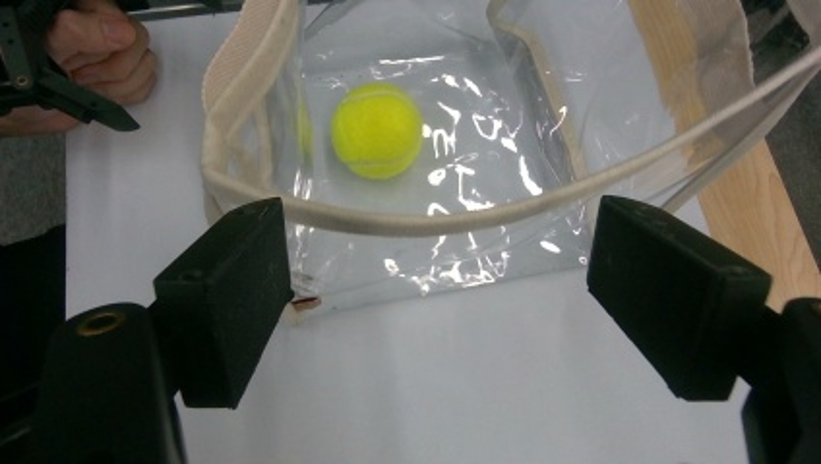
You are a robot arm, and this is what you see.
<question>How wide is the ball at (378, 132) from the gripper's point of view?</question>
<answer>Best guess: 2.5 inches.</answer>
